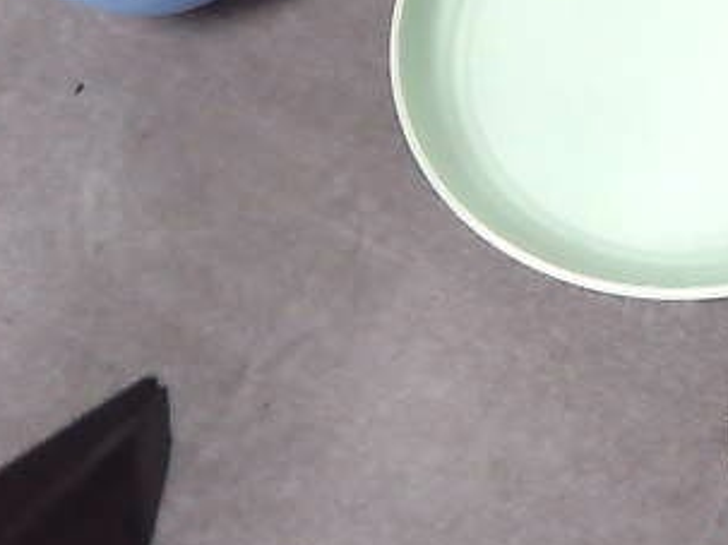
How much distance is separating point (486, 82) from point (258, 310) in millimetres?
114

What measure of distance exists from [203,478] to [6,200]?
0.151 m

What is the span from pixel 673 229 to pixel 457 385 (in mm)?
85

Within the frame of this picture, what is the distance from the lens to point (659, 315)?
13.20 inches

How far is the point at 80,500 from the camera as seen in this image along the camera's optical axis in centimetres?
10.3

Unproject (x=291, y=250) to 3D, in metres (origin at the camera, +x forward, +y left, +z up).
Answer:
(0.391, 0.026, 0.008)

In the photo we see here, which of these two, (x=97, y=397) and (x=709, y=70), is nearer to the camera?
(x=709, y=70)

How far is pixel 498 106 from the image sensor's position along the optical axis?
0.372m

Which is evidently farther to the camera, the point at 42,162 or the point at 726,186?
the point at 42,162

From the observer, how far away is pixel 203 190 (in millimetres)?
413

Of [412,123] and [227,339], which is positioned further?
[227,339]

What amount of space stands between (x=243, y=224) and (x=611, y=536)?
0.557 feet

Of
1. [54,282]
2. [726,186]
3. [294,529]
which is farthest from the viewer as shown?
[54,282]

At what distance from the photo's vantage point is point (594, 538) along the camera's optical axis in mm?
323

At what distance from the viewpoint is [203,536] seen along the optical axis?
370mm

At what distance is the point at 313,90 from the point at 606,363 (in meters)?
0.154

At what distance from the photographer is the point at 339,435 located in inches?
14.26

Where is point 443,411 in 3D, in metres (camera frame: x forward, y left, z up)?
(0.352, -0.026, -0.044)

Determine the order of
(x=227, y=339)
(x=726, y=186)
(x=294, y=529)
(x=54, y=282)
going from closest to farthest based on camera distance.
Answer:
(x=726, y=186) < (x=294, y=529) < (x=227, y=339) < (x=54, y=282)

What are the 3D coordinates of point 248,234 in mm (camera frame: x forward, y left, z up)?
(400, 42, 14)

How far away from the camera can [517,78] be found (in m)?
0.373

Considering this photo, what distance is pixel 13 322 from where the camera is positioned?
1.398 feet

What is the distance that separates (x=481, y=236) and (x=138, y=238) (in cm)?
14.2
